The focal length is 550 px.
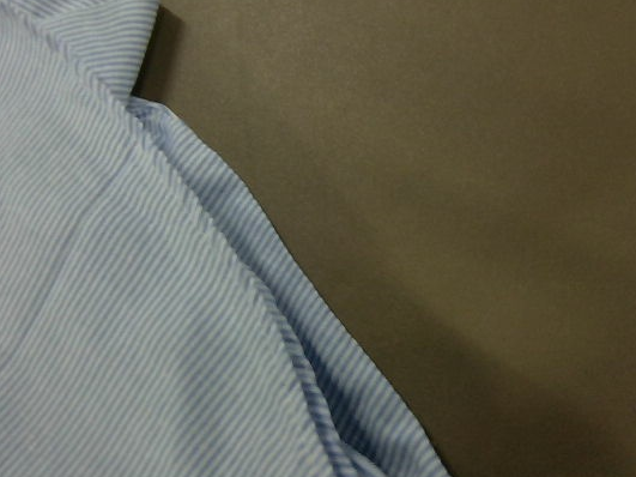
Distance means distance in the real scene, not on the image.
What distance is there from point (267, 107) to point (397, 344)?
8.8cm

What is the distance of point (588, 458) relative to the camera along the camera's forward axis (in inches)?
5.54

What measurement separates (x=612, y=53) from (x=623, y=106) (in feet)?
0.05

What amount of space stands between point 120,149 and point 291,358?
0.288 ft

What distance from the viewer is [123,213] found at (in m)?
0.17

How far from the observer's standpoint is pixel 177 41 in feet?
0.66

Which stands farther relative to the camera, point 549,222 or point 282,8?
point 282,8

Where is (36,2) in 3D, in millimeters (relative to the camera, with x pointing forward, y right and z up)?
(220, -113, 95)

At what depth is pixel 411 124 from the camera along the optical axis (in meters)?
0.17

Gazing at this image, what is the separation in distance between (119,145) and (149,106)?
0.02 metres

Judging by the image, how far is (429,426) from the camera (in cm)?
15.4

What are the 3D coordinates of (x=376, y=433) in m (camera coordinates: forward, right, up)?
(0.156, 0.016, -0.054)

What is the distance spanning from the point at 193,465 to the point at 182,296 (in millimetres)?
47

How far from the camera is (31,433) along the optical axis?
0.17 metres

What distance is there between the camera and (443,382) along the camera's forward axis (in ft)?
0.51

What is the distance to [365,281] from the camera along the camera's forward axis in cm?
16.5

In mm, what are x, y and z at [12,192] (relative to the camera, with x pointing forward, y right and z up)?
(189, -104, 16)

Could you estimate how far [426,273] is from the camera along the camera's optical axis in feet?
0.53

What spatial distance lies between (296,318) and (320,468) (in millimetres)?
43

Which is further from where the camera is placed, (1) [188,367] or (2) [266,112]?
(2) [266,112]
